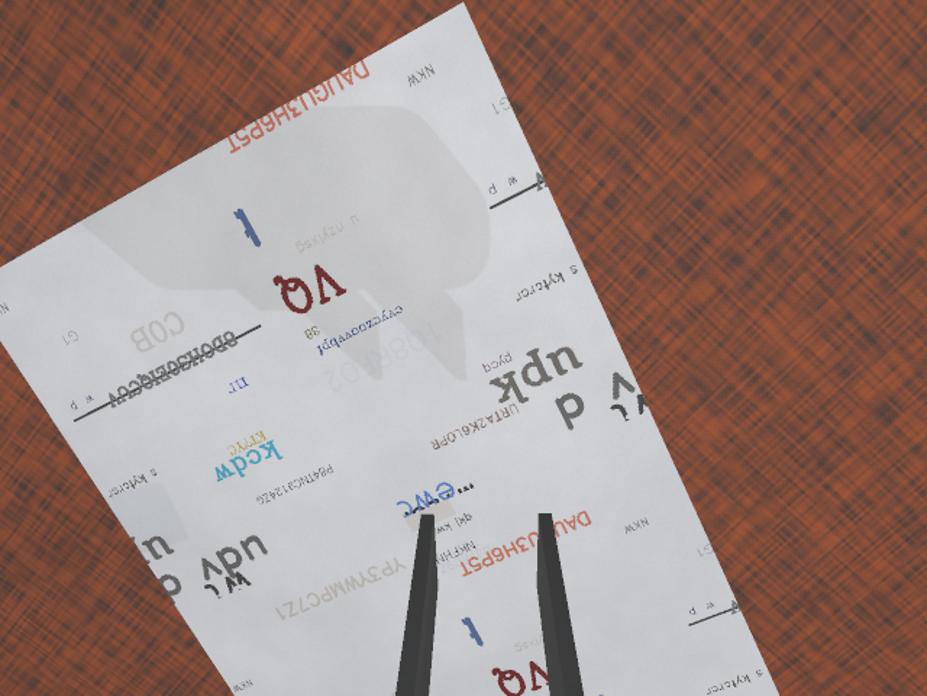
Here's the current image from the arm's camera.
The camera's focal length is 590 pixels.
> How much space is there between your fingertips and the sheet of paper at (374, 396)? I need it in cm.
8.7 cm.
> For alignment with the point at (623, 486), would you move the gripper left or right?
Right.
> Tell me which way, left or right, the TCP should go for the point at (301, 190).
Left.
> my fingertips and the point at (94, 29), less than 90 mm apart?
No.
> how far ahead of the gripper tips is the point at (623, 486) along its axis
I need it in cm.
6.8 cm.
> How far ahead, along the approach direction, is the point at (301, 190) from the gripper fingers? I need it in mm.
89 mm.
